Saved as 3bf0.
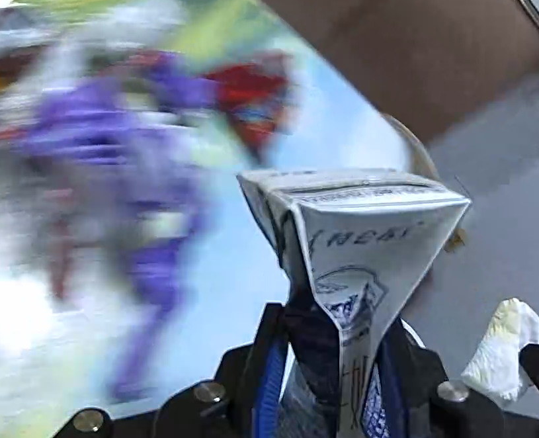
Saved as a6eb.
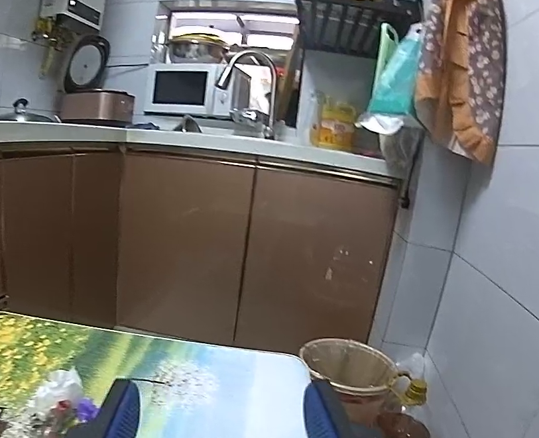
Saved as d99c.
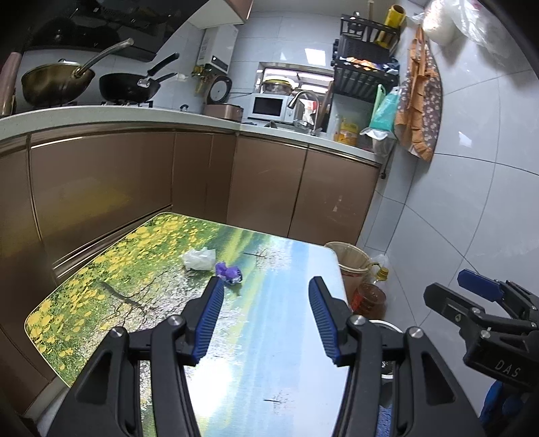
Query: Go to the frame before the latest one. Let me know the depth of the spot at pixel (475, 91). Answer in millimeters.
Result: 882 millimetres
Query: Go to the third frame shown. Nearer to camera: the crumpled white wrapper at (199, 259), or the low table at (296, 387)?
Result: the low table
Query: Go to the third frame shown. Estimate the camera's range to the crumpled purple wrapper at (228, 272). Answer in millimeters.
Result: 394 millimetres
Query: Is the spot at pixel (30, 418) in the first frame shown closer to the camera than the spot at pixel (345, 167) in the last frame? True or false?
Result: true
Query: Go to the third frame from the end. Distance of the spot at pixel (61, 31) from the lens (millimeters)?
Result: 272 millimetres
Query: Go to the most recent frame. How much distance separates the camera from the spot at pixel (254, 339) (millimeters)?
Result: 294 millimetres
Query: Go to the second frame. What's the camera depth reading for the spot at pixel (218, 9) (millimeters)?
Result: 1851 millimetres
